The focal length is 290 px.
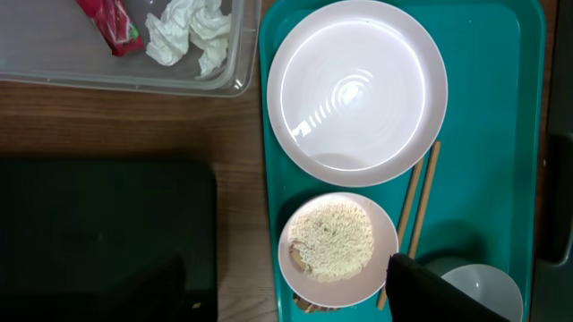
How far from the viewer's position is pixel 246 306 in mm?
338

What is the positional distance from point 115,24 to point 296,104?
181mm

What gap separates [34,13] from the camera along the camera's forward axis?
0.28 m

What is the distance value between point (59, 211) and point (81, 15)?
0.20 metres

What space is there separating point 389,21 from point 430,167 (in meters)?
0.16

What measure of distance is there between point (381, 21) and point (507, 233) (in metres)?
0.29

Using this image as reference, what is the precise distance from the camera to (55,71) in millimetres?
286

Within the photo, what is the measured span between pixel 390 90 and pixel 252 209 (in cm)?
19.7

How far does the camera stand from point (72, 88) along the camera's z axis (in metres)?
0.29

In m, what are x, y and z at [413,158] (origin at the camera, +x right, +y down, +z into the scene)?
(0.133, -0.003, 0.307)

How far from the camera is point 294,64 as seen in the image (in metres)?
0.29

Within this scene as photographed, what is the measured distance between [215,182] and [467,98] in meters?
0.29

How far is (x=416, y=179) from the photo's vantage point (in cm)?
32.4

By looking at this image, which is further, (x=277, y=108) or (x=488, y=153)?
(x=488, y=153)

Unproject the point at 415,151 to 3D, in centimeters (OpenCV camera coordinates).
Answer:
(13.7, -1.1, 30.8)

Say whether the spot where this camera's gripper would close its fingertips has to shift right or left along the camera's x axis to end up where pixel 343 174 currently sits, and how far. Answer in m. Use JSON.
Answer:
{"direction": "right", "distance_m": 0.061}

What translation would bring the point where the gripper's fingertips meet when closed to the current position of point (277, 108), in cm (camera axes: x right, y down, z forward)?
(-0.9, -8.8, 20.1)

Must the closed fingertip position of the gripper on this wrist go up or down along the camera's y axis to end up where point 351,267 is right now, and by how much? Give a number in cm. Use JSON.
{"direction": "down", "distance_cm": 8.2}

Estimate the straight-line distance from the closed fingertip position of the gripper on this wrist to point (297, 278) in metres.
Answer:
0.23

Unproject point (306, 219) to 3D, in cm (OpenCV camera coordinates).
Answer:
(2.1, 6.2, 31.5)

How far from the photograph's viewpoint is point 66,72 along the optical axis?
287 millimetres

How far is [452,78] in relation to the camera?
0.32 metres

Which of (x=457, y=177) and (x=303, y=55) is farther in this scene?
(x=457, y=177)

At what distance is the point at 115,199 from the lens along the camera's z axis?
304 mm
